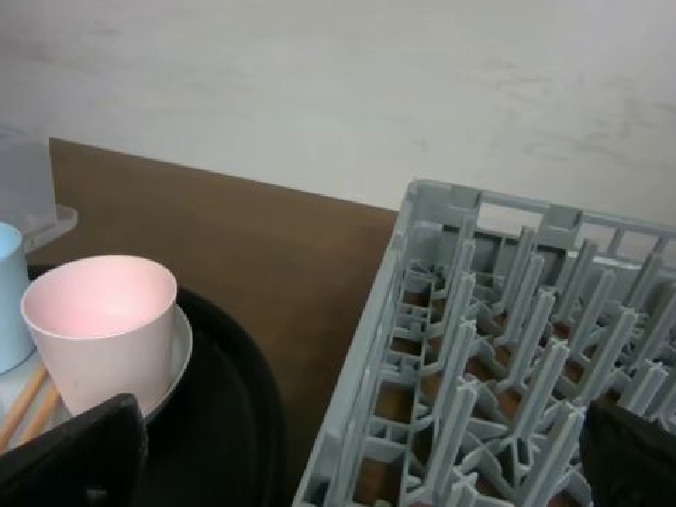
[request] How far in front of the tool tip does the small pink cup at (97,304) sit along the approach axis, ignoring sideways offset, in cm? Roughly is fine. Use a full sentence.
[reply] For the fingertips to be even with the small pink cup at (97,304), the arm must advance 17 cm.
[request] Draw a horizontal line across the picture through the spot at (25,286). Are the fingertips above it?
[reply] No.
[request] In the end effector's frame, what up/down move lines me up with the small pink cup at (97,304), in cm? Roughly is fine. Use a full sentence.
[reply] For the arm to point straight at the small pink cup at (97,304), its up/down shift in gripper coordinates is 7 cm down.
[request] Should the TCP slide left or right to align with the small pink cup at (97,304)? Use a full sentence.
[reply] From the hand's current position, the small pink cup at (97,304) is to the left.
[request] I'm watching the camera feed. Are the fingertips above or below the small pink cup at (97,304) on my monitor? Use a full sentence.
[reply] The fingertips appear below the small pink cup at (97,304) in the picture.
